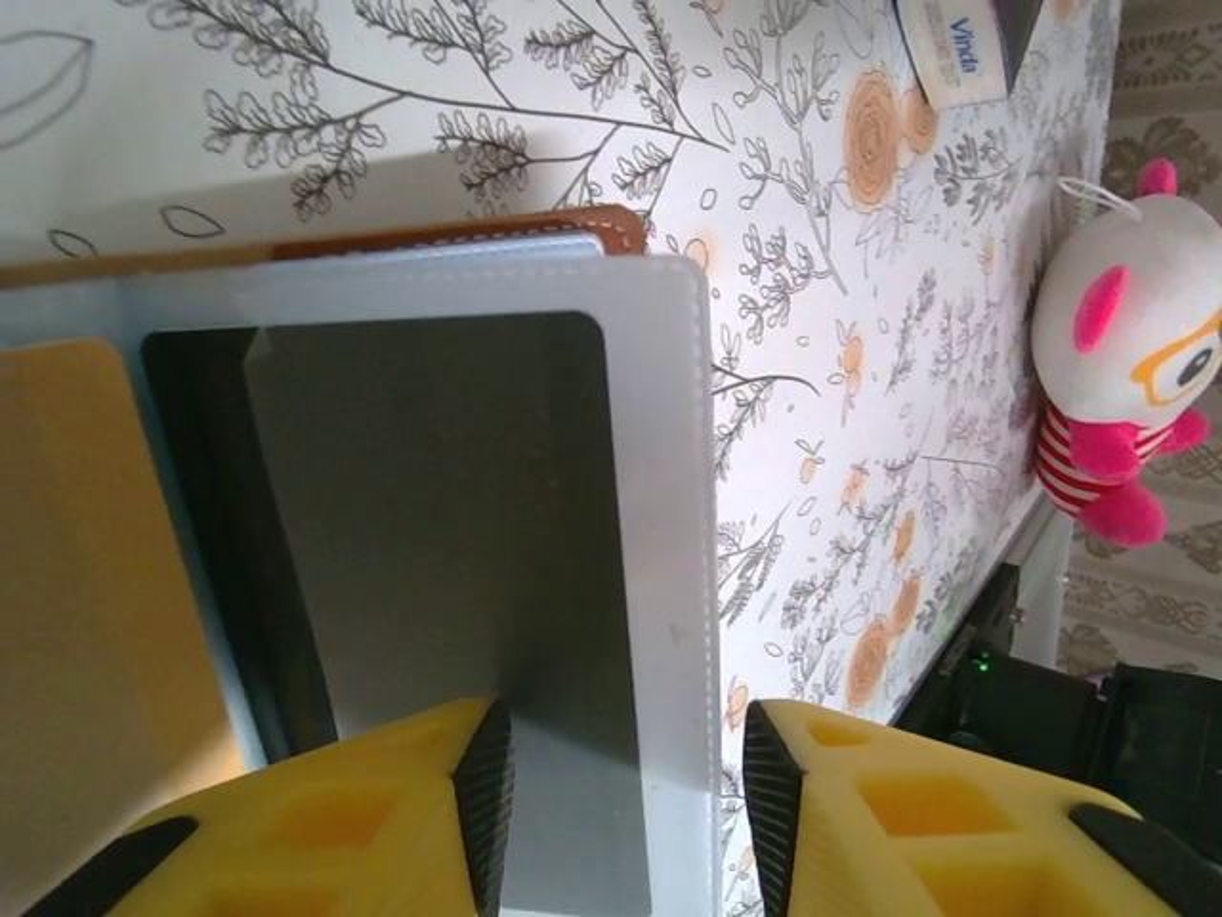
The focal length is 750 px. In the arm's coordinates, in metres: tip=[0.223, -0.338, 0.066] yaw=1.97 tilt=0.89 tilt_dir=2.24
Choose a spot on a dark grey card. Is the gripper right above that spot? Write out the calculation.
Dark grey card: pixel (449, 554)
Where the gripper would land: (631, 732)
Error right in the image: about -0.014 m
Error up in the image: about 0.023 m
Image right, in the arm's axes = (cos(yaw), sin(yaw)) = (cos(1.97), sin(1.97)) = (-0.389, 0.921)
Image up, in the arm's axes = (-sin(yaw), cos(yaw)) = (-0.921, -0.389)
Move = error right * image right + error up * image up = -0.014 * (-0.389, 0.921) + 0.023 * (-0.921, -0.389) = (-0.016, -0.022) m
New position = tip + move = (0.223, -0.338) + (-0.016, -0.022) = (0.207, -0.360) m
Distance to move = sqrt((-0.016)^2 + (-0.022)^2) = 0.027 m
Lined up (within 0.02 m)? 0.027 >= 0.02, so no
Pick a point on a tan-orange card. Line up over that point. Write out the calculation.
Tan-orange card: pixel (77, 631)
Where the gripper would land: (631, 732)
Error right in the image: about -0.047 m
Error up in the image: about 0.020 m
Image right, in the arm's axes = (cos(yaw), sin(yaw)) = (cos(1.97), sin(1.97)) = (-0.389, 0.921)
Image up, in the arm's axes = (-sin(yaw), cos(yaw)) = (-0.921, -0.389)
Move = error right * image right + error up * image up = -0.047 * (-0.389, 0.921) + 0.020 * (-0.921, -0.389) = (0.000, -0.051) m
New position = tip + move = (0.223, -0.338) + (0.000, -0.051) = (0.223, -0.389) m
Distance to move = sqrt(0.000^2 + (-0.051)^2) = 0.051 m
Already lined up (within 0.02 m)? 0.051 >= 0.02, so no
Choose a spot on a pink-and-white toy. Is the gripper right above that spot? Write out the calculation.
Pink-and-white toy: pixel (1127, 344)
Where the gripper would land: (631, 732)
Error right in the image: about 0.357 m
Error up in the image: about 0.021 m
Image right, in the arm's axes = (cos(yaw), sin(yaw)) = (cos(1.97), sin(1.97)) = (-0.389, 0.921)
Image up, in the arm's axes = (-sin(yaw), cos(yaw)) = (-0.921, -0.389)
Move = error right * image right + error up * image up = 0.357 * (-0.389, 0.921) + 0.021 * (-0.921, -0.389) = (-0.158, 0.321) m
New position = tip + move = (0.223, -0.338) + (-0.158, 0.321) = (0.065, -0.017) m
Distance to move = sqrt((-0.158)^2 + 0.321^2) = 0.358 m
Lined up (within 0.02 m)? 0.358 >= 0.02, so no
